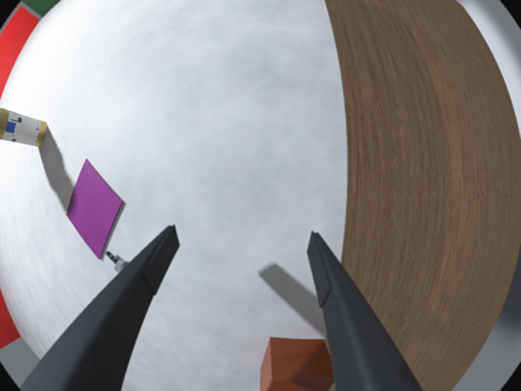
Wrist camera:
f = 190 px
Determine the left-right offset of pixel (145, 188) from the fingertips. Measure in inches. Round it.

Around 3in to the left.

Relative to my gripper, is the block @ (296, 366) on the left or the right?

right

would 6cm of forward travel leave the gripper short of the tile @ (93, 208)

No

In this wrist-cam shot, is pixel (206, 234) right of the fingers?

No

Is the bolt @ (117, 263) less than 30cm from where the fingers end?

Yes

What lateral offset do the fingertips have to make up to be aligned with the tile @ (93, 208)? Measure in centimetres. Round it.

Maybe 16cm to the left.

